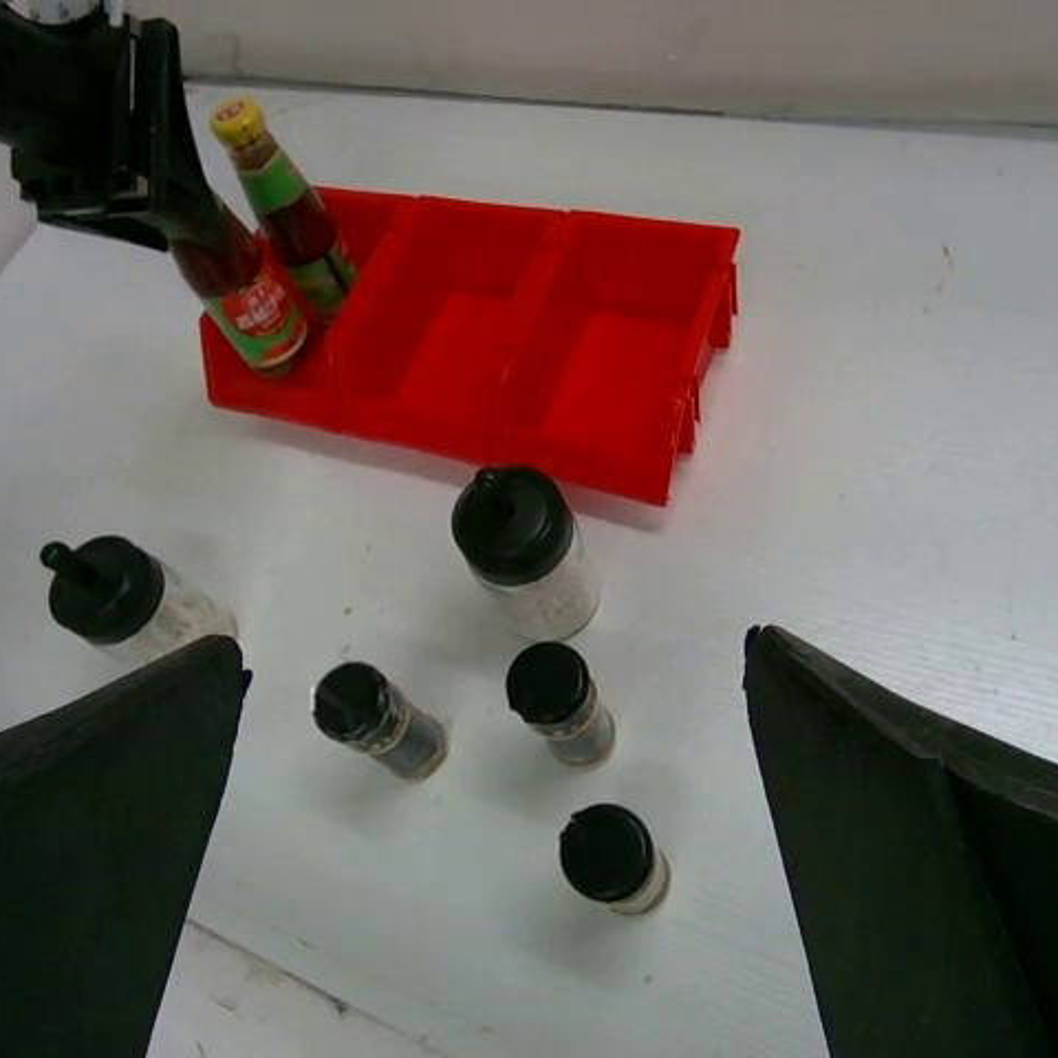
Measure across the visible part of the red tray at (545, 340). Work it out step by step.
Real span ~ 18.0 cm
Edges: (438, 453), (493, 205)
Apparent span = sqrt((493 - 438)**2 + (453 - 205)**2) = 254 px
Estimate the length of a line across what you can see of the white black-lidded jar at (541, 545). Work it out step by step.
Real span ~ 5.9 cm
Edges: (477, 578), (577, 527)
Apparent span = sqrt((577 - 477)**2 + (578 - 527)**2) = 112 px
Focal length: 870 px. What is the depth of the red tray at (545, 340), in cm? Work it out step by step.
Distance from the camera = focal length * real span / apparent span = 870 * 18.0 / 254 = 61.7 cm
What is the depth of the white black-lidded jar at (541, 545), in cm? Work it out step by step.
Distance from the camera = focal length * real span / apparent span = 870 * 5.9 / 112 = 45.8 cm
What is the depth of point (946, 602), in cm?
49.0
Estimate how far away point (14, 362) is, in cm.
77.7
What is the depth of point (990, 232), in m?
0.600
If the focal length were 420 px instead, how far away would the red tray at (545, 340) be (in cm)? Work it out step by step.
Distance from the camera = focal length * real span / apparent span = 420 * 18.0 / 254 = 29.8 cm
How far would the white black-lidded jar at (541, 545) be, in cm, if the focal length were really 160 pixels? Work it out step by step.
Distance from the camera = focal length * real span / apparent span = 160 * 5.9 / 112 = 8.4 cm
